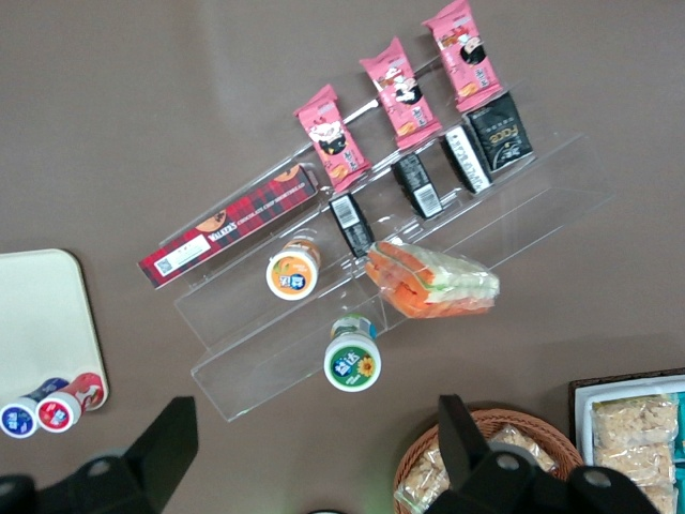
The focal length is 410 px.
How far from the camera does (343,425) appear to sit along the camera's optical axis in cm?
66.6

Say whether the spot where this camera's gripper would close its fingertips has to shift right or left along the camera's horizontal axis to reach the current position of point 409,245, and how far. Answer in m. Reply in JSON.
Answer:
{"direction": "right", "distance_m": 0.071}

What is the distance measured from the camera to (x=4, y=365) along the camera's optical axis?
26.00 inches

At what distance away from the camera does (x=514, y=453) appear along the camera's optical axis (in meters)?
0.10

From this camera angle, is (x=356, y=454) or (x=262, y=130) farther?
(x=356, y=454)

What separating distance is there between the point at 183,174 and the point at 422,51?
377 mm

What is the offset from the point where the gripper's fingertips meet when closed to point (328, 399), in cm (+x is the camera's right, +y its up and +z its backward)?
(-2.1, -17.4, -50.3)

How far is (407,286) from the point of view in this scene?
38.2 centimetres

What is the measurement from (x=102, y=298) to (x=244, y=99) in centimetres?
37.6

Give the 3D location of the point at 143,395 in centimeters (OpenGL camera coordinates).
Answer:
(-33.1, -22.5, -66.7)

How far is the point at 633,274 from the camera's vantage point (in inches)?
23.83

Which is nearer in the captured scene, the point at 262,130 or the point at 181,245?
the point at 181,245

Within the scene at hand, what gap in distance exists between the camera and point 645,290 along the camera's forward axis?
60.9 cm

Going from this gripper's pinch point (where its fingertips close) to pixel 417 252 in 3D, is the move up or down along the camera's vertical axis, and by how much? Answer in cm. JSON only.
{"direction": "up", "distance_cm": 5.9}

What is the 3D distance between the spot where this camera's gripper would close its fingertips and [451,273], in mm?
234

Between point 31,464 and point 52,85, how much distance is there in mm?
620

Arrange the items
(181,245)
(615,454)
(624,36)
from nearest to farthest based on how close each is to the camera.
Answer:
(181,245) → (624,36) → (615,454)

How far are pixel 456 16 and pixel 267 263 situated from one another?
0.41m

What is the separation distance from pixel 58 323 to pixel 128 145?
0.31 m

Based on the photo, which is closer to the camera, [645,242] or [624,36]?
[624,36]

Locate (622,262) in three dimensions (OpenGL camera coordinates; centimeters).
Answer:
(40.6, -0.8, -60.3)

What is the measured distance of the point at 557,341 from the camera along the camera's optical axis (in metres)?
0.63

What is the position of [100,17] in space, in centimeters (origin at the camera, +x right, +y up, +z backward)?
(-33.9, 32.9, -56.0)

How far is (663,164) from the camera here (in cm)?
57.5

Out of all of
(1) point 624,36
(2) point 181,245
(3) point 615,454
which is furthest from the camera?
(3) point 615,454

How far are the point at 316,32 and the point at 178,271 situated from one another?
1.204 feet

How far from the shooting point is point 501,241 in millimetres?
602
